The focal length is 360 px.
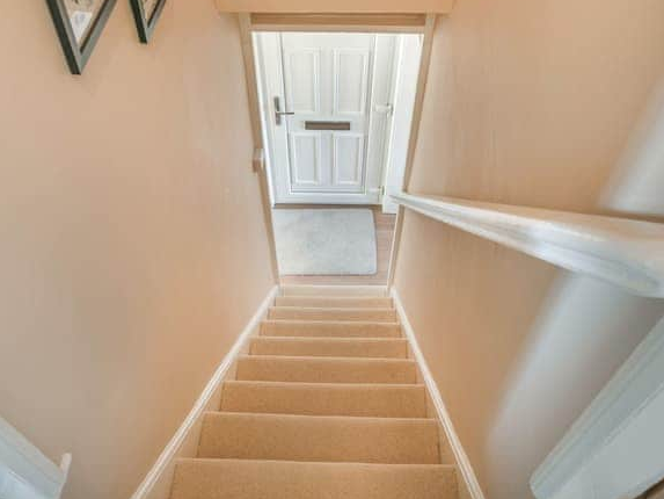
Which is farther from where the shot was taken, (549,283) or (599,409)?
(549,283)

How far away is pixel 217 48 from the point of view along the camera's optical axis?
1648 millimetres

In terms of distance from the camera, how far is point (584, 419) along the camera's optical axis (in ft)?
1.81

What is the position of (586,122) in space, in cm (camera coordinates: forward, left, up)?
(60, -42, 21)

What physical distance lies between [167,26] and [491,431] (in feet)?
4.86

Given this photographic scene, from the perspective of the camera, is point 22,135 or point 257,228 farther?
point 257,228

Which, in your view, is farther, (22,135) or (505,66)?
(505,66)

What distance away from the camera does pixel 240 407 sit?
64.2 inches

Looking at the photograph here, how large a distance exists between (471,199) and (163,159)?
1.00 meters

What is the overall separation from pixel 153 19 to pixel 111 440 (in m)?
1.09

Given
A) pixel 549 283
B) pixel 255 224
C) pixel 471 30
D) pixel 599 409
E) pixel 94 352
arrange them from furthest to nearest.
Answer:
pixel 255 224
pixel 471 30
pixel 94 352
pixel 549 283
pixel 599 409

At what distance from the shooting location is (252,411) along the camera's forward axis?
161 centimetres

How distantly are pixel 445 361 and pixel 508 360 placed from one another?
0.59m

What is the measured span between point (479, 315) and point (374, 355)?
3.66 ft

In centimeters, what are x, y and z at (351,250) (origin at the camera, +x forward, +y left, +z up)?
(394, -21, 0)

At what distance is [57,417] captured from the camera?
2.34ft

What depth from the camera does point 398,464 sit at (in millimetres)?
1263

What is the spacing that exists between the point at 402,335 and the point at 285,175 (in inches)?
104

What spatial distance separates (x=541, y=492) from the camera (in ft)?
2.18

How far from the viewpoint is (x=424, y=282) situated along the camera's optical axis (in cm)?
192

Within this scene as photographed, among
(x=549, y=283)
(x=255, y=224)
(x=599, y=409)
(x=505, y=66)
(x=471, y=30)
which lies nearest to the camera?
(x=599, y=409)

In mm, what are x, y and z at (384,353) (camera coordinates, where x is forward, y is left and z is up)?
(2095, -298, -590)

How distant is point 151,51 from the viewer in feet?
3.28
